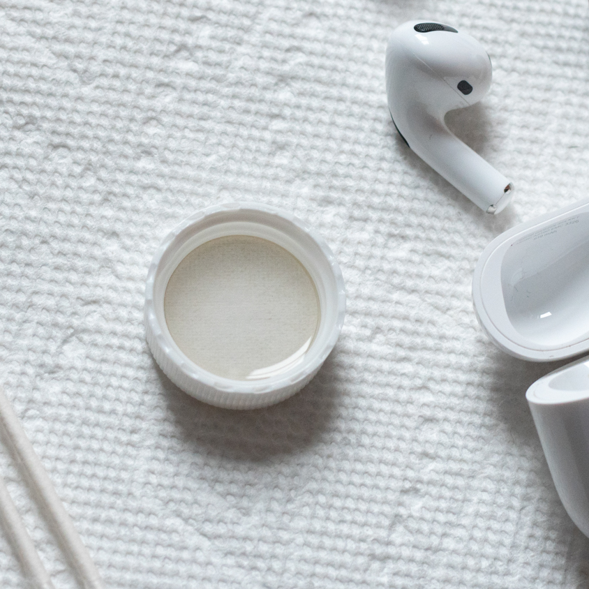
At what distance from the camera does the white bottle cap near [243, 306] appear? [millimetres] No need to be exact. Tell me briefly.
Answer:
I'd say 193 mm.
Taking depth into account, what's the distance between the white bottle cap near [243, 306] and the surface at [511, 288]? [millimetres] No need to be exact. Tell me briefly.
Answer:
About 42 mm.
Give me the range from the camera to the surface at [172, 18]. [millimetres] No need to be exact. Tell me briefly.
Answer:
Maybe 206 mm.
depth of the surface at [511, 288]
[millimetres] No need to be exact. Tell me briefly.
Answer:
Maybe 197 mm.
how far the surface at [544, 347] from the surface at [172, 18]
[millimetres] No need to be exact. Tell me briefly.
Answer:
Around 80 mm, point to point.
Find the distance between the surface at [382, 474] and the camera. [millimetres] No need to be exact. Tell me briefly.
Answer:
197 mm from the camera.
